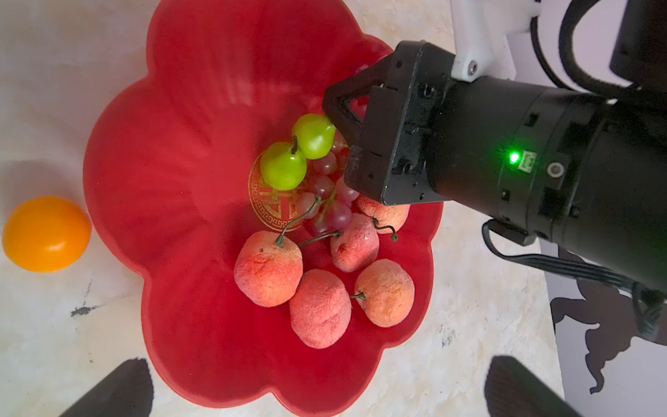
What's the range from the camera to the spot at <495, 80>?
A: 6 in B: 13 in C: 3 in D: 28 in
A: 6 in
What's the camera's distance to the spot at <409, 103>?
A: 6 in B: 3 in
A: 6 in
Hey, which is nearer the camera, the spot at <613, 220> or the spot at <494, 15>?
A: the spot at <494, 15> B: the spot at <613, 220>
B: the spot at <613, 220>
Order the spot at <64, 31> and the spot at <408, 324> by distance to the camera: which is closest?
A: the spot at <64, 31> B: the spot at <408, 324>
A: the spot at <64, 31>
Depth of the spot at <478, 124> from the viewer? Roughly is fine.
6 in
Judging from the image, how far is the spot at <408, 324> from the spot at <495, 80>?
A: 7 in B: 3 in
A: 7 in
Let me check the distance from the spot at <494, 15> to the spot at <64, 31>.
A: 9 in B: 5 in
A: 9 in
